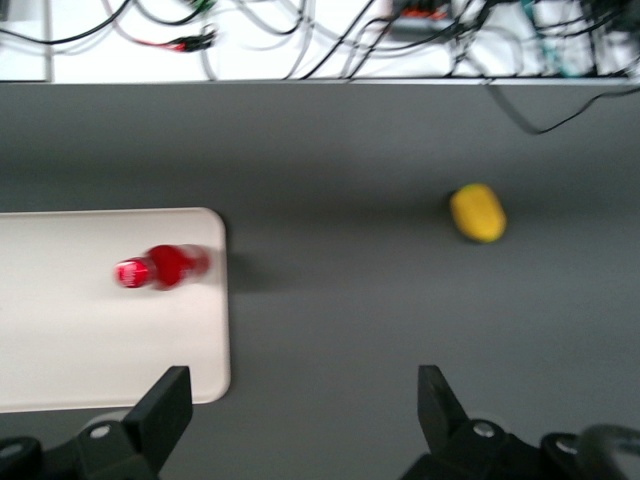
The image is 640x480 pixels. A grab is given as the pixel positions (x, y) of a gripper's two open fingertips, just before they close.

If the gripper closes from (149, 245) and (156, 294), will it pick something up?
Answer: Yes

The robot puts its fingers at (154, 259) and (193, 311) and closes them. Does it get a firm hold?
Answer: No

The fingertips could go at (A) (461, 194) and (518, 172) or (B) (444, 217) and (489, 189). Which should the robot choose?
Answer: B

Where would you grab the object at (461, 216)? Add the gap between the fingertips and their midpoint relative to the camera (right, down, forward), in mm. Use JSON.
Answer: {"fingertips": [[462, 183], [484, 244]], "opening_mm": 90, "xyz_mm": [206, -36, 534]}

